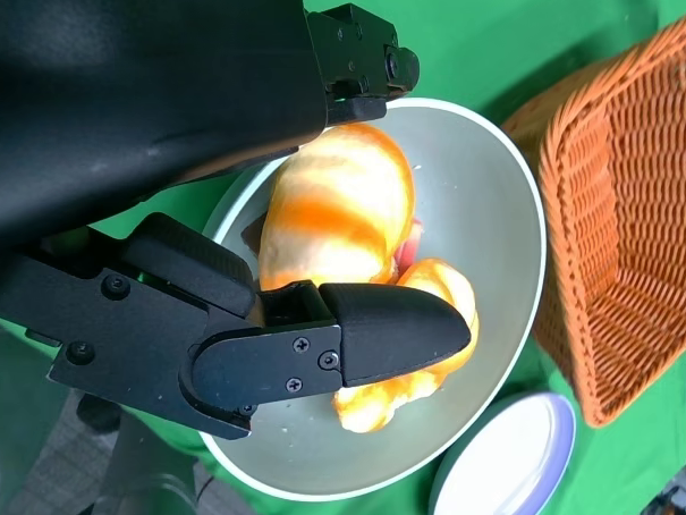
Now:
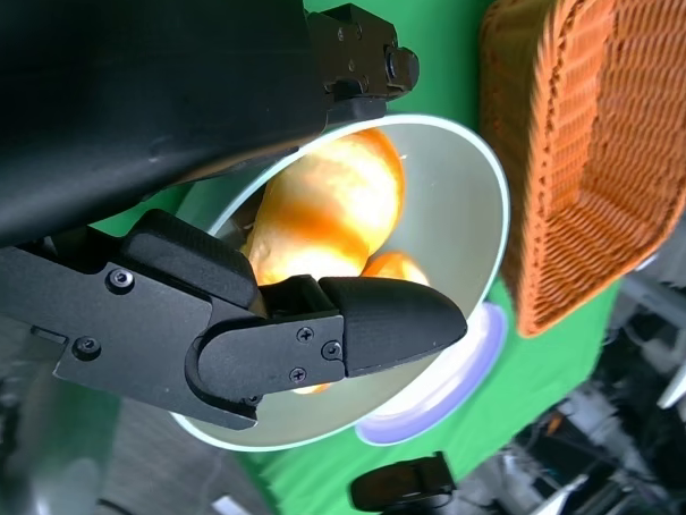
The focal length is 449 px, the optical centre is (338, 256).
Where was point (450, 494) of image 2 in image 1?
out of view
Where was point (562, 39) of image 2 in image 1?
[560, 160]
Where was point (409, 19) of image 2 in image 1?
hidden
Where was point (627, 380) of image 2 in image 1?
out of view
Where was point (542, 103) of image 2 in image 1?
[556, 212]
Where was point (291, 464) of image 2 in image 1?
out of view
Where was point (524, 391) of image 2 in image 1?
[615, 485]
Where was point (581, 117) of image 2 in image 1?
[601, 205]
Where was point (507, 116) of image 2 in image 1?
hidden
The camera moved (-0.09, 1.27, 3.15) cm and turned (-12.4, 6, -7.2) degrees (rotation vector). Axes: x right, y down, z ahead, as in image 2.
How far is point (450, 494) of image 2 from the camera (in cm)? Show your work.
In image 1: out of view, so can't triangulate
Depth by eye ≈ 29.8 cm
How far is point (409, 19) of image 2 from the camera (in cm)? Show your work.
In image 1: hidden, so can't triangulate
Depth by eye ≈ 25.5 cm
